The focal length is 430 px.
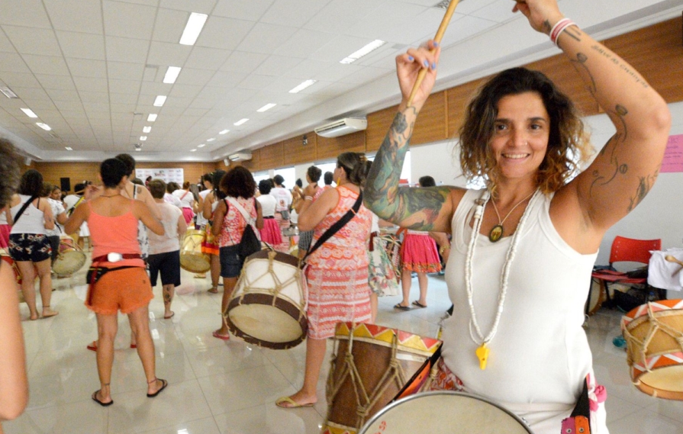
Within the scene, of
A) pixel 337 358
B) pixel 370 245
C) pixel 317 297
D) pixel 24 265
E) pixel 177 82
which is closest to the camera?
pixel 337 358

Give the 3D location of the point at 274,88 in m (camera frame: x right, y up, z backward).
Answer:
(-1.27, 2.44, -8.14)

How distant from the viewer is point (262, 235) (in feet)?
18.2

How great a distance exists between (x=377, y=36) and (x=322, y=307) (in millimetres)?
4192

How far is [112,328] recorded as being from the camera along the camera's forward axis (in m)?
2.74

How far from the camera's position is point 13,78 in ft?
22.7

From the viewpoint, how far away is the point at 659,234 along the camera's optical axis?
4478 millimetres

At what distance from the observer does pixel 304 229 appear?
8.39ft

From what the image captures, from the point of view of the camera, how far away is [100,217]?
2.66 meters

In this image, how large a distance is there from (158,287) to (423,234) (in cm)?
383

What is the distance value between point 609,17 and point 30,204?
6202 millimetres

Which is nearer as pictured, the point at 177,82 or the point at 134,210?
the point at 134,210

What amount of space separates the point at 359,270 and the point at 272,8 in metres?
3.37

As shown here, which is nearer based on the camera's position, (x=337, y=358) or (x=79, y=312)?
(x=337, y=358)

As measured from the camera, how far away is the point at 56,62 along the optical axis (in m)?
6.21

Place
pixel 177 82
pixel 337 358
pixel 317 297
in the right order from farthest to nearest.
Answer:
pixel 177 82
pixel 317 297
pixel 337 358

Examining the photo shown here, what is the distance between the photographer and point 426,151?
24.8 ft

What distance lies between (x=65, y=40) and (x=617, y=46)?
6452 millimetres

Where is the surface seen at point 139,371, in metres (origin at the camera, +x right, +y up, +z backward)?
(-1.57, -1.20, -3.38)

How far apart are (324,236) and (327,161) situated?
8814mm

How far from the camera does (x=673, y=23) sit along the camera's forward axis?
13.5 ft

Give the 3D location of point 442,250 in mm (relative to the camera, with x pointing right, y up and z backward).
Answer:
(1021, -335, -4320)

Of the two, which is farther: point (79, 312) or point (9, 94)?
point (9, 94)
